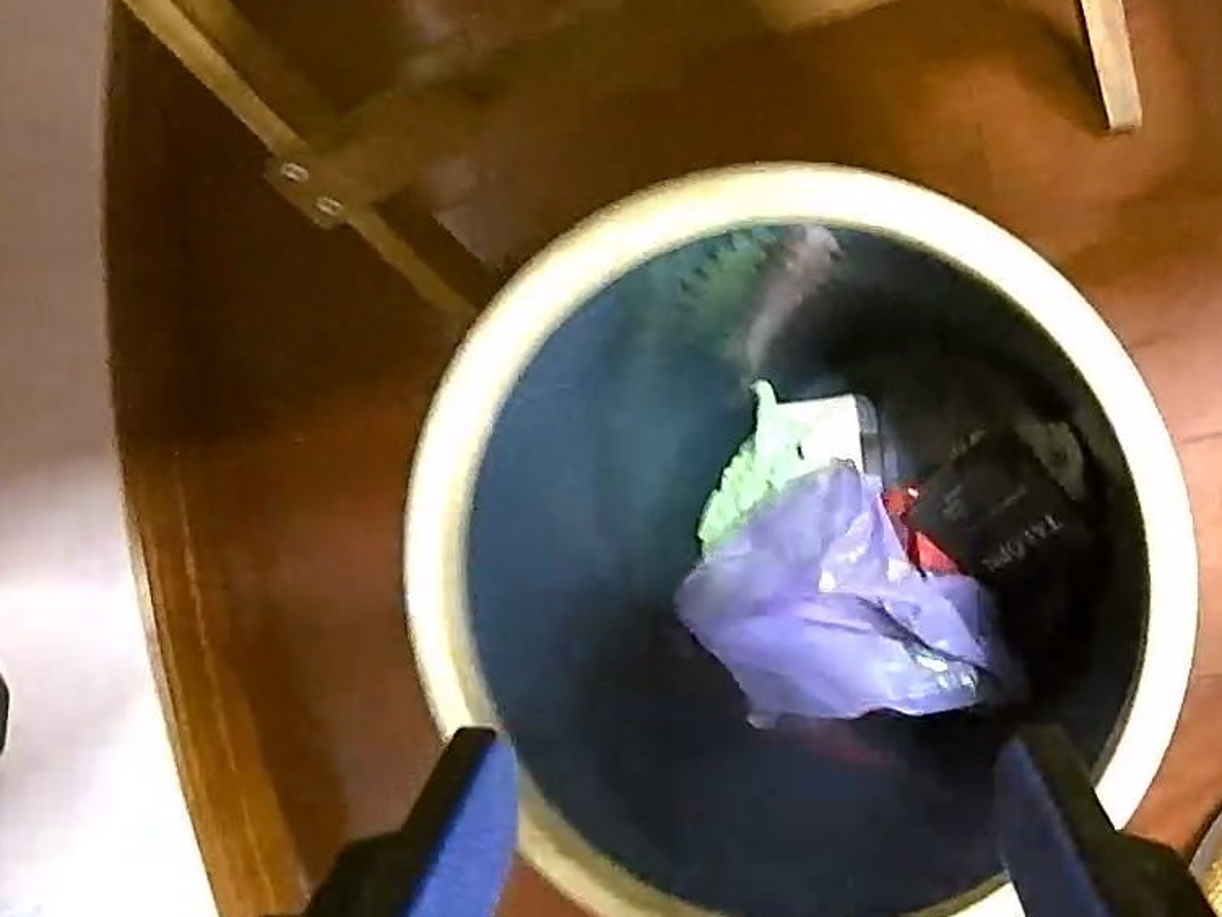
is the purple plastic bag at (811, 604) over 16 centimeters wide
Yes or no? No
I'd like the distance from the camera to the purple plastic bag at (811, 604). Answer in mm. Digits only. 415
